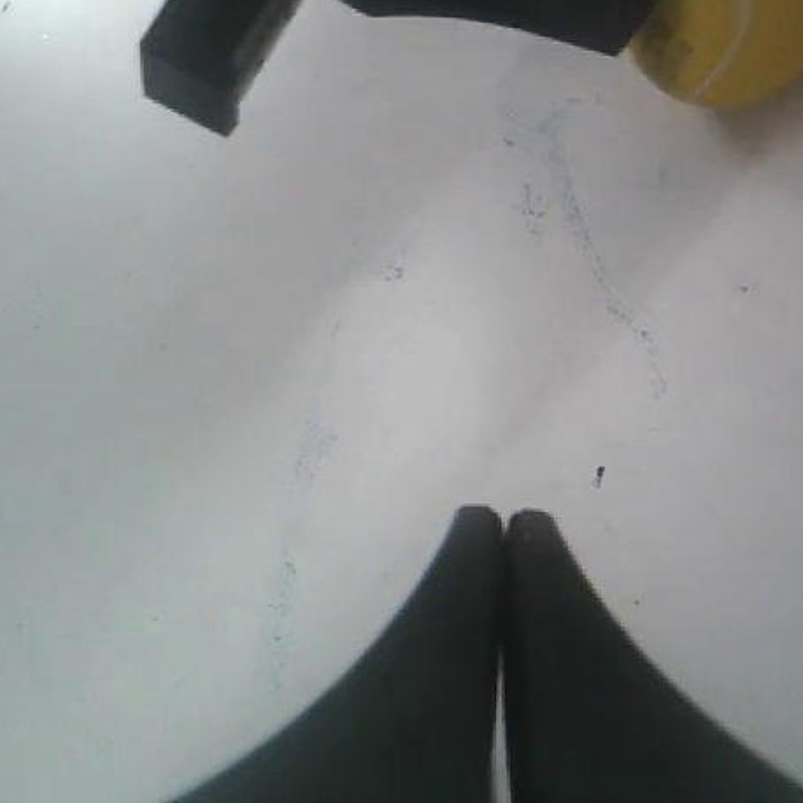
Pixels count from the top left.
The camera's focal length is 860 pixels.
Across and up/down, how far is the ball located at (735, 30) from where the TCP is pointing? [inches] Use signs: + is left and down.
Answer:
[-2.4, -2.7]
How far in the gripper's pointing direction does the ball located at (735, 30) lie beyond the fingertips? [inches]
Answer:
5.3
